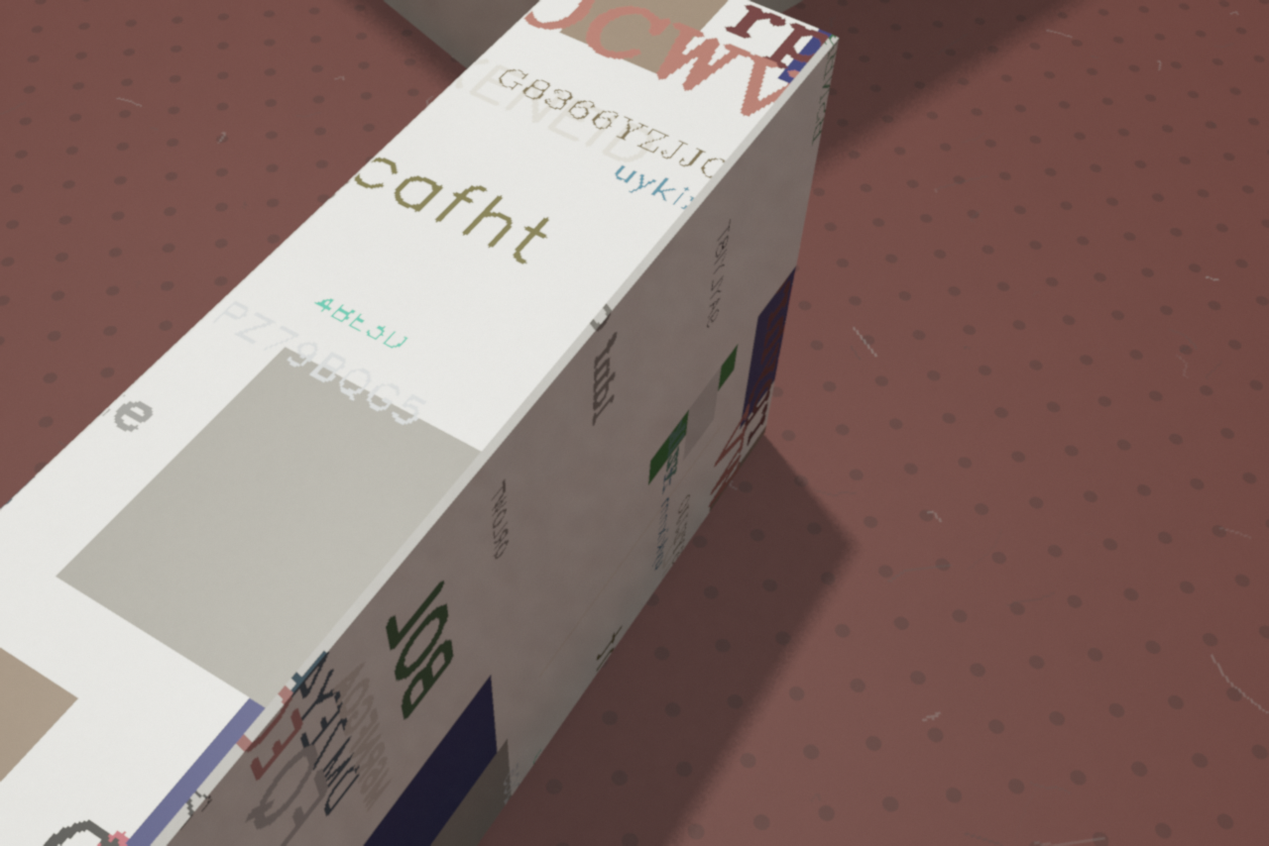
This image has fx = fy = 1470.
Going by depth from the camera, is the point at 122,562 the nearer one relative to the point at 80,417?
Yep.

What is the distance between the camera and the point at 208,305 (centimeters)? Tell me briefly.
Estimated at 28.4 centimetres.

Less than 30 centimetres from the camera: is that where the point at 533,383 is?
Yep.

What's the depth of the point at 721,751 in this frame (centimeters)? Tell me briefly.
23.3 centimetres or so.

